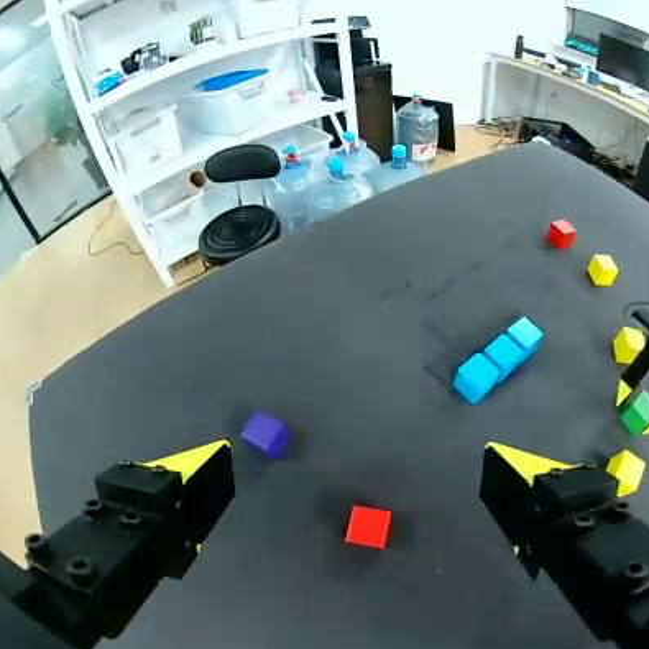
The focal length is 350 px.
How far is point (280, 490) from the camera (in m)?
0.27
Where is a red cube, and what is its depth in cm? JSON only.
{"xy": [370, 524], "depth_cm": 22.7}
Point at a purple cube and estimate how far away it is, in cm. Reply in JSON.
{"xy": [266, 434], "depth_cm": 27.8}
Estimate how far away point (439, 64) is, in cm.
193.5
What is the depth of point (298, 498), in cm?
26.7
